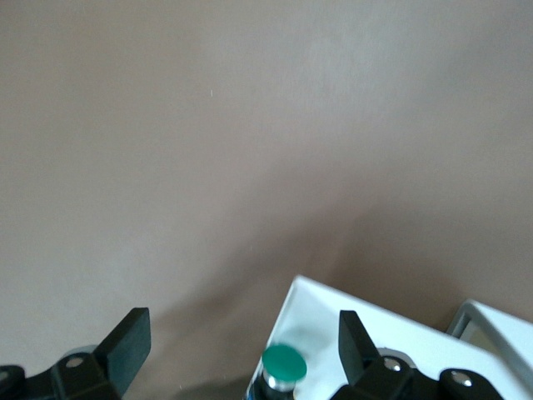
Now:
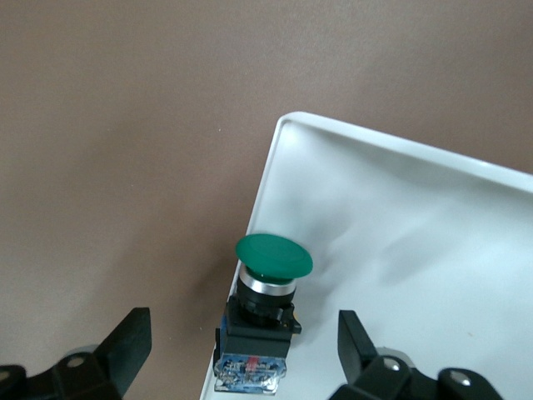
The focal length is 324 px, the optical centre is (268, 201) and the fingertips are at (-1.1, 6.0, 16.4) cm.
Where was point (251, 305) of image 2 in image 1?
[268, 393]
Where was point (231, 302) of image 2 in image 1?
[256, 384]
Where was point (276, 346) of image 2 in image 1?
out of view
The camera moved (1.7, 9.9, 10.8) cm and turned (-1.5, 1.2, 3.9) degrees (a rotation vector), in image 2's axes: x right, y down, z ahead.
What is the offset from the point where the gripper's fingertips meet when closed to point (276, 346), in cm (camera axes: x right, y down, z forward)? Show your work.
In image 1: out of view, so can't triangulate
Depth by eye ~ 19.1 cm
Right of the camera = (x - centre x) * depth / focal length = (276 - 268) * 19.1 / 324 = 0.5 cm
Down from the camera = (y - centre y) * depth / focal length = (346 - 201) * 19.1 / 324 = 8.5 cm
Offset = (right, down, depth) - fingertips = (0.5, 8.5, 19.1) - (-1.1, 6.0, 16.4) = (1.6, 2.5, 2.7) cm
Between the fingers? no
